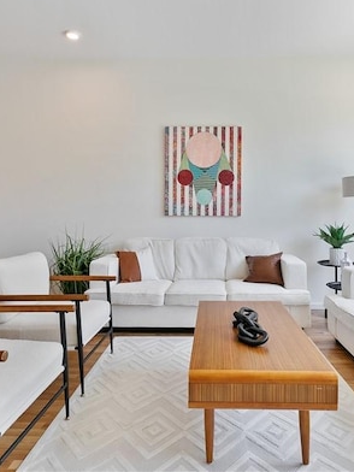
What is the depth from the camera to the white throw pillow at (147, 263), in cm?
363.5
